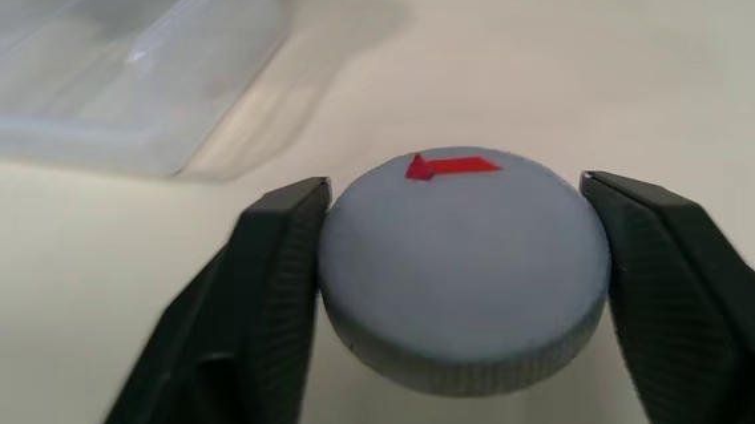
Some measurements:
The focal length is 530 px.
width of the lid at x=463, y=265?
45 millimetres

